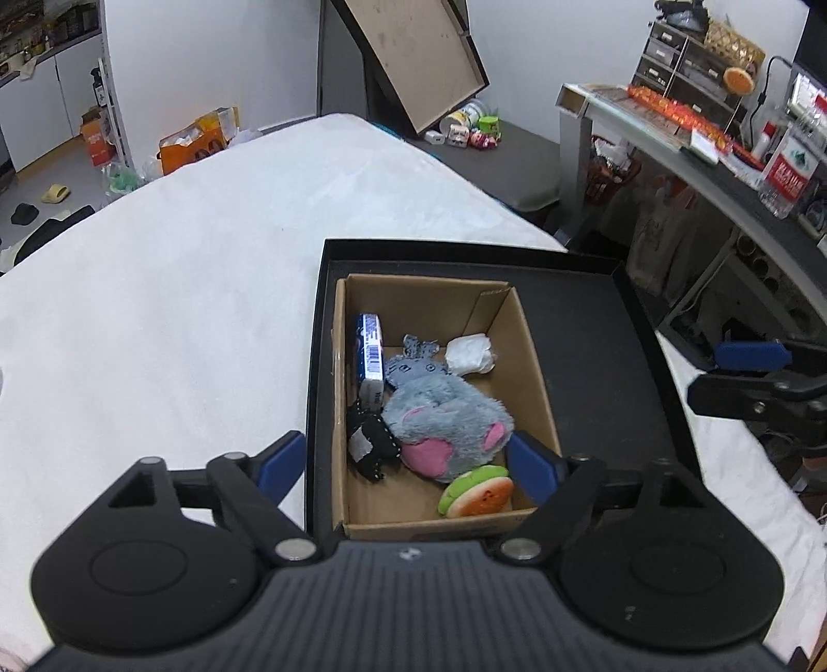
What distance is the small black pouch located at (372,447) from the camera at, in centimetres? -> 29 centimetres
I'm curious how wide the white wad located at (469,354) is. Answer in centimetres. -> 5 centimetres
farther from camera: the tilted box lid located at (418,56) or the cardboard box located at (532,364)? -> the tilted box lid
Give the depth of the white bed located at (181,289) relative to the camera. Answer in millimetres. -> 424 millimetres
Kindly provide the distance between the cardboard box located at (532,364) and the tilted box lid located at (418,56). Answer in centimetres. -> 80 centimetres
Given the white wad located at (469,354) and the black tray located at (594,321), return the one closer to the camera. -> the white wad
